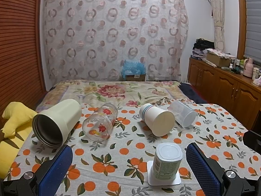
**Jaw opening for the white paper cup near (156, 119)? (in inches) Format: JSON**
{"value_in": 2.5}

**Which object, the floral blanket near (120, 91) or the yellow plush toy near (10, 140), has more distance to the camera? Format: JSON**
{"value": "floral blanket"}

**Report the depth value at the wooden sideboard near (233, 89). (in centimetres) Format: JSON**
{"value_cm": 128.6}

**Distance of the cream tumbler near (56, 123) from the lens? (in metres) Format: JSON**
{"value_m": 0.260}

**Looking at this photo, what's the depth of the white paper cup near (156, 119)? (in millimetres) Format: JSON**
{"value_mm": 327}

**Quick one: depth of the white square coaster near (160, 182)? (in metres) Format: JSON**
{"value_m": 0.229}

